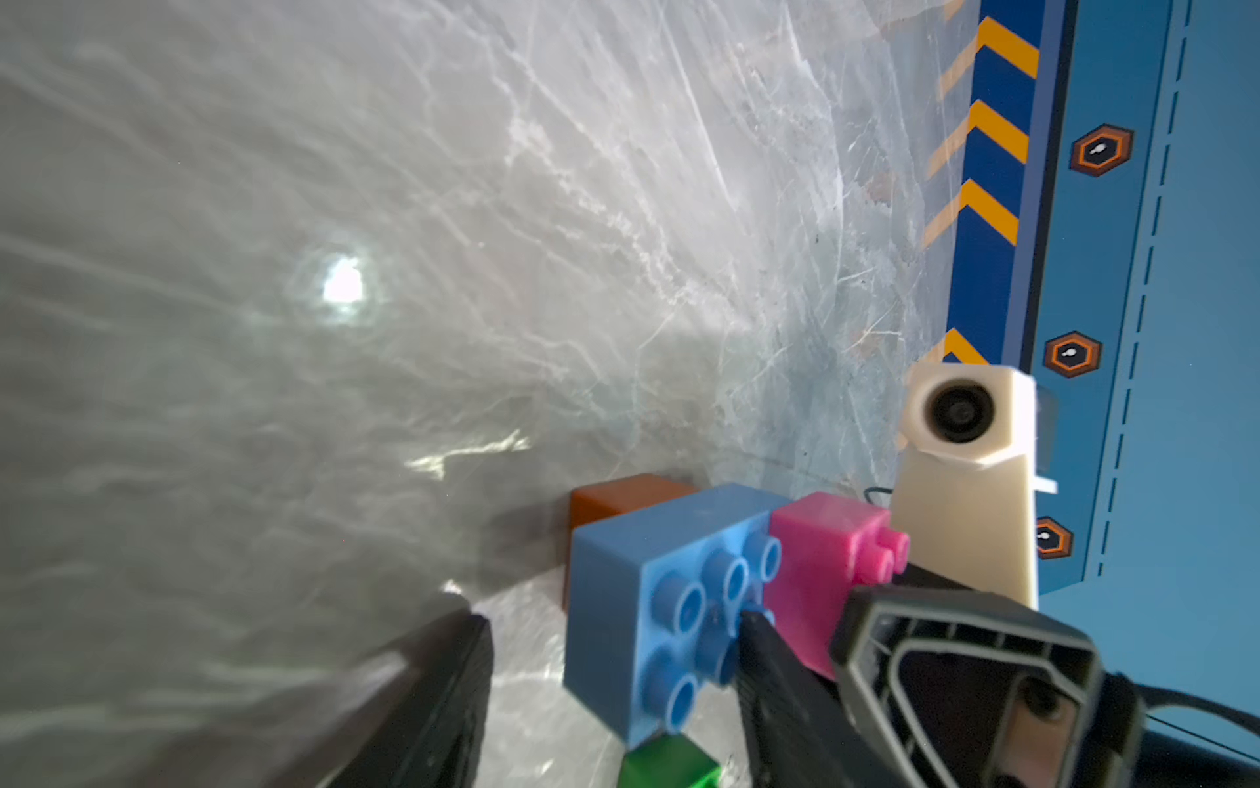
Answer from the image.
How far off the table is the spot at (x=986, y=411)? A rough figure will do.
3 inches

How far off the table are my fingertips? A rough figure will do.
1 inch

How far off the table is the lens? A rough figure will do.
3 inches

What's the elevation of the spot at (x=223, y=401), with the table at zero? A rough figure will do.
0 inches

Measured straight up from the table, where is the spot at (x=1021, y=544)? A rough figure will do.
3 inches

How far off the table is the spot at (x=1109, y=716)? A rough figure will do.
4 inches

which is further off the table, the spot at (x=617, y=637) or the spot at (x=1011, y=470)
the spot at (x=1011, y=470)

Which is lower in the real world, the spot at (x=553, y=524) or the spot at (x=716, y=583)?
the spot at (x=553, y=524)

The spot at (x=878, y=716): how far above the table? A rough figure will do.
3 inches

